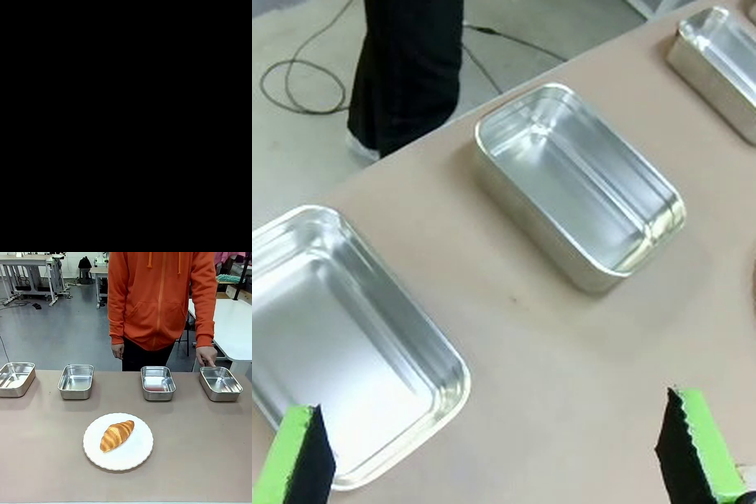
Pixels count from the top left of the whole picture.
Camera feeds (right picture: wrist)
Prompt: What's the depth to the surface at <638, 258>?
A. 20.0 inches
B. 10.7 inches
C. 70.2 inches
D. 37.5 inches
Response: A

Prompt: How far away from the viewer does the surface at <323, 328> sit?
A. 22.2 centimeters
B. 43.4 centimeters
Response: B

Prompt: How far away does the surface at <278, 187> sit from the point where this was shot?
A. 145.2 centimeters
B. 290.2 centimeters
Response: A

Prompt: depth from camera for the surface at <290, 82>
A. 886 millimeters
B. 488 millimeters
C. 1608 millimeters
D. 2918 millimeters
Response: C

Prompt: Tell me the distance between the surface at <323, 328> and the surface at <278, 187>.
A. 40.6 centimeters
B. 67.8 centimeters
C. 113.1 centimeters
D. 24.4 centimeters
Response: C

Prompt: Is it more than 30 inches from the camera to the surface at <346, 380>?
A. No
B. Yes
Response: A

